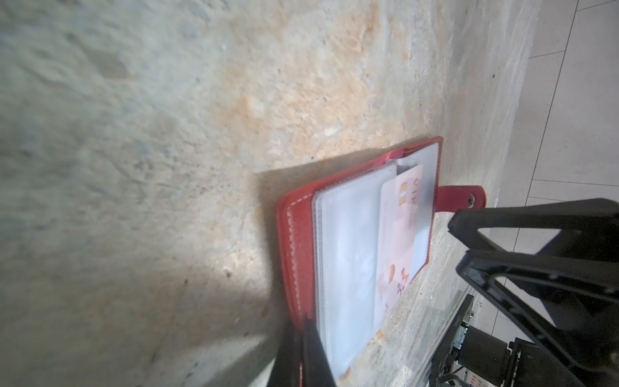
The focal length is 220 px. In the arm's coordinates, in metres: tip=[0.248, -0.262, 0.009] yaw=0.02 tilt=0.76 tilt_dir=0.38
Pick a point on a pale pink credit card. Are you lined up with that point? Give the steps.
Pale pink credit card: at (398, 241)
Going straight down, the gripper lands at: (295, 328)
Error right in the picture ≈ 0.076 m
Error up in the picture ≈ 0.020 m
Picture right, in the arm's axes = (cos(yaw), sin(yaw)) = (cos(0.02), sin(0.02)) = (1.000, 0.020)
Picture up, in the arm's axes = (-sin(yaw), cos(yaw)) = (-0.020, 1.000)
Move = error right × picture right + error up × picture up = 0.076 × (1.000, 0.020) + 0.020 × (-0.020, 1.000) = (0.076, 0.022) m
Goal = tip + move = (0.248, -0.262) + (0.076, 0.022) = (0.324, -0.240) m
Distance to move = √(0.076² + 0.022²) = 0.079 m
Lined up (within 0.02 m)? 0.079 ≥ 0.02, so no
